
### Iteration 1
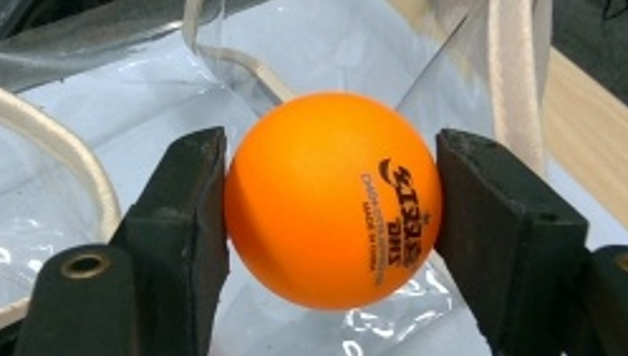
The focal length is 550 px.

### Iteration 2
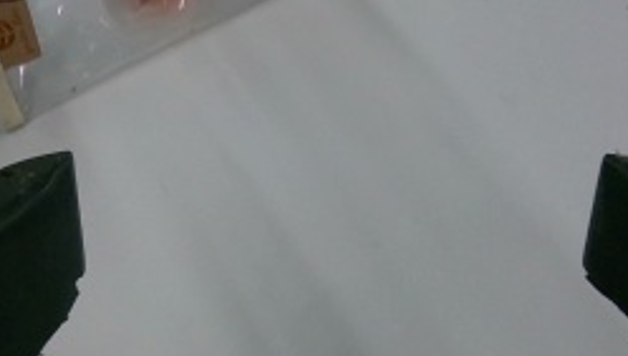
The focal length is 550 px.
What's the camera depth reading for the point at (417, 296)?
22 cm

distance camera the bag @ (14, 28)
22 cm

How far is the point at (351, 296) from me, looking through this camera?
21 cm

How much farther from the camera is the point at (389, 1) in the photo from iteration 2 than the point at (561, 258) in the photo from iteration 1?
21 cm

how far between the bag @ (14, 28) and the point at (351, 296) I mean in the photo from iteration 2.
17 cm

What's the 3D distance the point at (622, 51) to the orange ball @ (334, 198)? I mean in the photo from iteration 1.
149 cm

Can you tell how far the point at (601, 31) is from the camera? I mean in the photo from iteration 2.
28 cm

